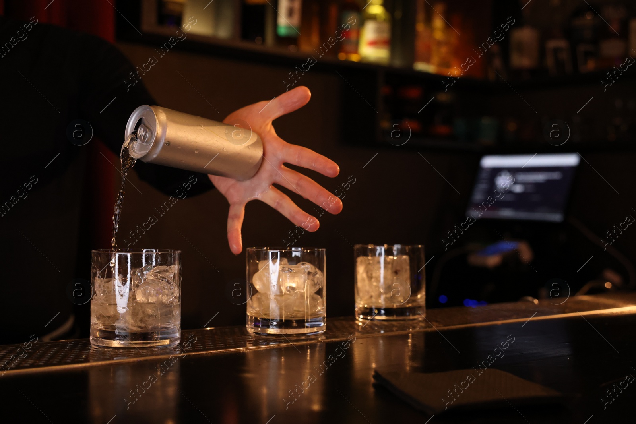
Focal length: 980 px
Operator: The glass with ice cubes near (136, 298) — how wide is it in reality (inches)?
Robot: 3.6 inches
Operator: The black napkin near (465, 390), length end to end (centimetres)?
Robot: It's about 16.5 centimetres long.
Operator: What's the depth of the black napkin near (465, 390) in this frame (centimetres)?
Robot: 86.9 centimetres.
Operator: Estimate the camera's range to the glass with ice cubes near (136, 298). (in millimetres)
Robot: That's 977 millimetres.
